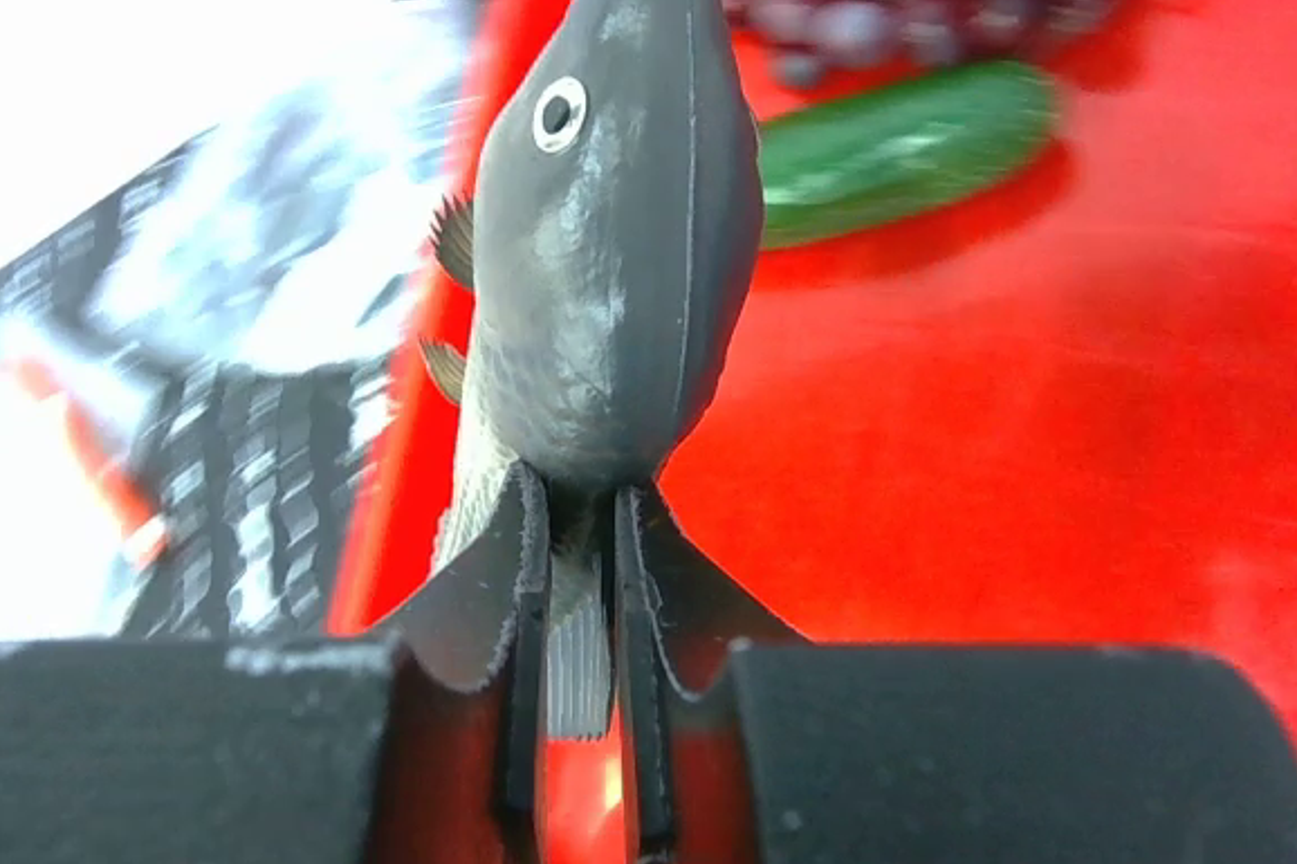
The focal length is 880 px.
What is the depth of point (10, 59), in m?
0.51
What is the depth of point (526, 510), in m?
0.12
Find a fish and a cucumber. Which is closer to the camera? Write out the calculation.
Fish: at (604, 239), depth ~ 11.6 cm
Cucumber: at (905, 149), depth ~ 28.0 cm
Comparison: 11.6 < 28.0
Closer to the camera: fish
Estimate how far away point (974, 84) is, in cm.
27.2
